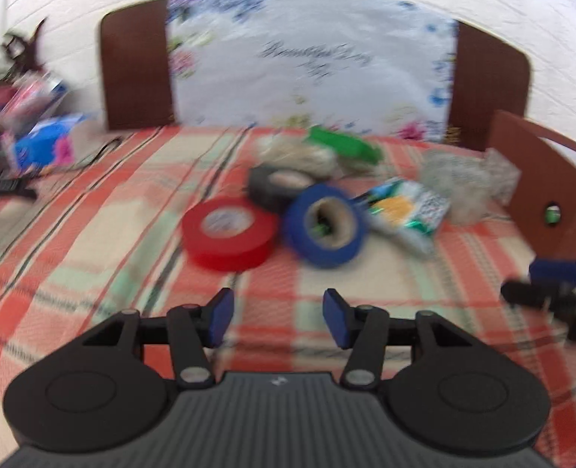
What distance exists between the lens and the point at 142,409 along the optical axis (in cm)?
4.4

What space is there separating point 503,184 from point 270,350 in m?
0.326

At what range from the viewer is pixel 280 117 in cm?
43.8

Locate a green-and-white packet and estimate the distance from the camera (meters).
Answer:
(407, 213), 0.206 meters

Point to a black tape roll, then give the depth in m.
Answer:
(279, 187), 0.218 m

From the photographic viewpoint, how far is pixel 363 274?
0.186 m

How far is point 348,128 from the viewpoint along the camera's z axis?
442mm

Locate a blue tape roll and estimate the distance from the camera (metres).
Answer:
(325, 225), 0.204 metres

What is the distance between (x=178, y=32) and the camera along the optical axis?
1.122 ft

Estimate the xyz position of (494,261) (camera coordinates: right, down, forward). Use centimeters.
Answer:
(18.4, 2.5, 19.8)

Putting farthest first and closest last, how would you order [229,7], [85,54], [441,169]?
[85,54]
[229,7]
[441,169]

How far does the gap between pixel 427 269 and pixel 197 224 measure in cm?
17.5

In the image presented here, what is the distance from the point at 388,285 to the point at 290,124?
35.0 centimetres

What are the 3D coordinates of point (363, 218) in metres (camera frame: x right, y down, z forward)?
(0.055, -0.012, 0.199)

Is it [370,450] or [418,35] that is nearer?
[370,450]

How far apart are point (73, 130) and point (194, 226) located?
0.295 m

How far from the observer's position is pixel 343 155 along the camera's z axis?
250 millimetres

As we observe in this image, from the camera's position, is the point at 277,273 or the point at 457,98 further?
the point at 457,98

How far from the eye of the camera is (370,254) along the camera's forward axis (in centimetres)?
20.2

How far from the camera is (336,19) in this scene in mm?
332

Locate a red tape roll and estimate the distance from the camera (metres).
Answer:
[228,232], 0.194 metres
